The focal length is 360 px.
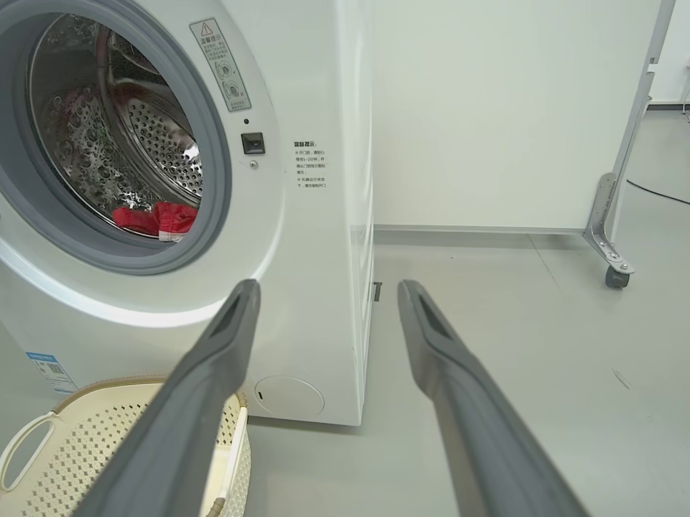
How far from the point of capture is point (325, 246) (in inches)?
14.46

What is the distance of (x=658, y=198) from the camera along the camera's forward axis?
1.26 m

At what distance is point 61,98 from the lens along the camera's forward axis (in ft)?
1.75

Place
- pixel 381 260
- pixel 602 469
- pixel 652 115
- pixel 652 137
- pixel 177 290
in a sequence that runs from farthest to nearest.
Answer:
pixel 652 115, pixel 652 137, pixel 381 260, pixel 602 469, pixel 177 290

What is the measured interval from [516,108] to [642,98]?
0.25 metres

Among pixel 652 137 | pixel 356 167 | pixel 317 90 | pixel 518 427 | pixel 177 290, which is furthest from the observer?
pixel 652 137

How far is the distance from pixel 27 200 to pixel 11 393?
0.49 metres

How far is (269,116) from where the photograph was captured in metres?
0.32

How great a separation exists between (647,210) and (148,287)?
145.3cm

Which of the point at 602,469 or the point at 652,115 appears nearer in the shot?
the point at 602,469

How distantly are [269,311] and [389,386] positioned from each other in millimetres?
309

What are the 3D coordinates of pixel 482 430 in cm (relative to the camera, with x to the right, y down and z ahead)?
(2.4, 3.0, 6.3)

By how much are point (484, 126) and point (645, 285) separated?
527 mm

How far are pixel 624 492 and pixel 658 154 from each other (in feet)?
5.60

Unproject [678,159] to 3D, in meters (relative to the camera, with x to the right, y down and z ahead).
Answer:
(1.412, -0.419, 1.552)

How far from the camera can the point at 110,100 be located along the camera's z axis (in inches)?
25.01

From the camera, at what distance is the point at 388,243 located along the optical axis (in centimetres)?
105.8

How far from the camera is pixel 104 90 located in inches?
24.42

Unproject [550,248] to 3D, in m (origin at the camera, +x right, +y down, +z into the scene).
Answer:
(0.566, -0.029, 1.015)

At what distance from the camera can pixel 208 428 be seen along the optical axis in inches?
2.58

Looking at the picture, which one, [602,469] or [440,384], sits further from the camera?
[602,469]

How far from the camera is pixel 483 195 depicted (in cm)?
93.0

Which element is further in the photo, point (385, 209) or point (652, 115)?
point (652, 115)
